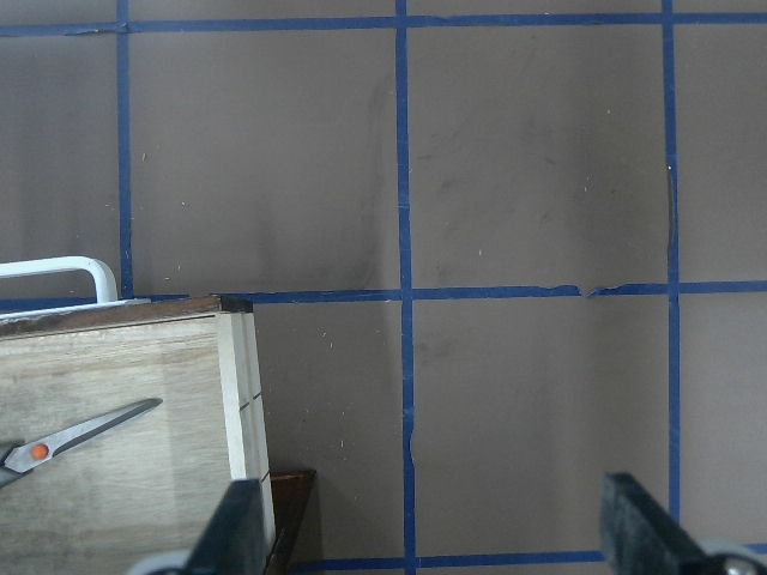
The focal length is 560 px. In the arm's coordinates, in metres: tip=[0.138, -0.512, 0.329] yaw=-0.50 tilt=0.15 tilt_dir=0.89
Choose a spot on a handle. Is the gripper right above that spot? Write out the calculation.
Handle: pixel (102, 276)
Spot straight below the gripper: (393, 372)
Error right in the picture ≈ -0.232 m
Error up in the picture ≈ 0.086 m
Picture right, in the arm's axes = (cos(yaw), sin(yaw)) = (cos(-0.50), sin(-0.50)) = (0.878, -0.479)
Picture up, in the arm's axes = (-sin(yaw), cos(yaw)) = (0.479, 0.878)
Move = error right × picture right + error up × picture up = -0.232 × (0.878, -0.479) + 0.086 × (0.479, 0.878) = (-0.163, 0.187) m
Target = tip + move = (0.138, -0.512) + (-0.163, 0.187) = (-0.025, -0.325) m
Length of the move = √((-0.163)² + 0.187²) = 0.248 m
Lined up (within 0.02 m)? 0.248 ≥ 0.02, so no
